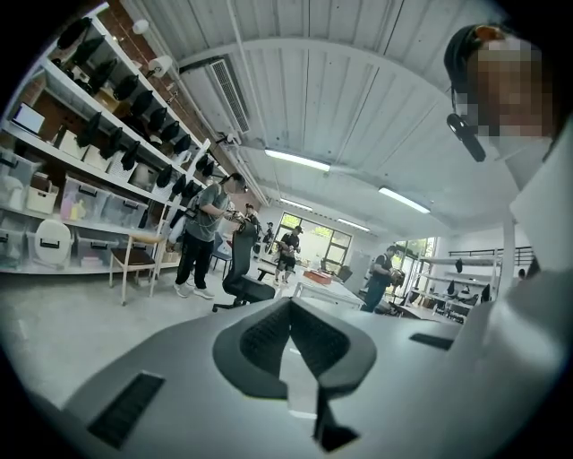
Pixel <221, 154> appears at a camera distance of 268cm.
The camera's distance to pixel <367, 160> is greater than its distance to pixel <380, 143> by 47cm.
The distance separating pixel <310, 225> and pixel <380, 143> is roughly 369cm.
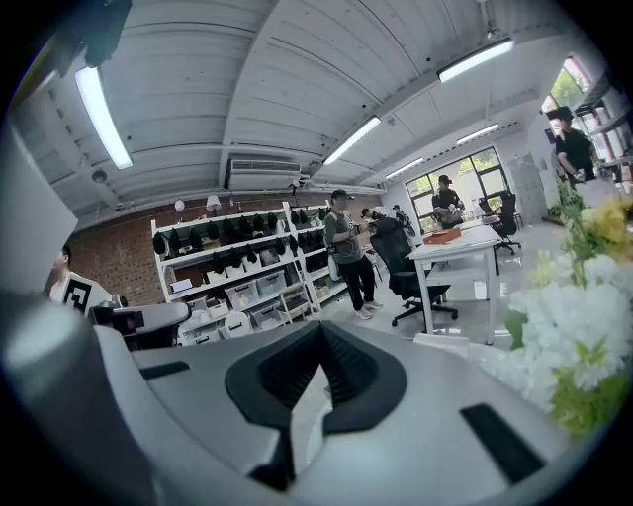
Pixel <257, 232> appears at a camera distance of 225cm.
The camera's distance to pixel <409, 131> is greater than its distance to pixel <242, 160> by 53cm.
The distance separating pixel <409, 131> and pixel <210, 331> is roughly 499cm.
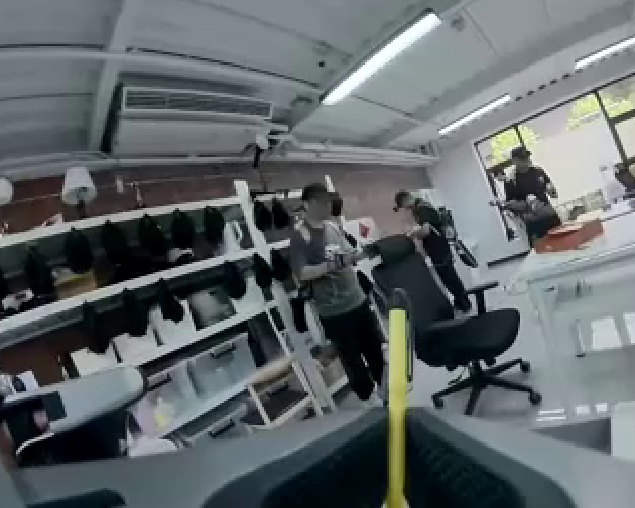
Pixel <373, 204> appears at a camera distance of 447cm.
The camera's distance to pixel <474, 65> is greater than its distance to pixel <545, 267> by 215cm.
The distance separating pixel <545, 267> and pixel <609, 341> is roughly 114cm.
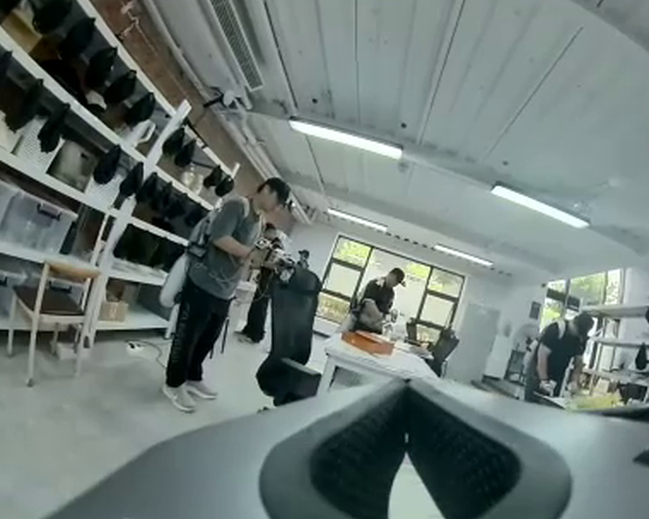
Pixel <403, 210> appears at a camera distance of 435cm.
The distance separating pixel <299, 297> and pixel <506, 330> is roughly 464cm.
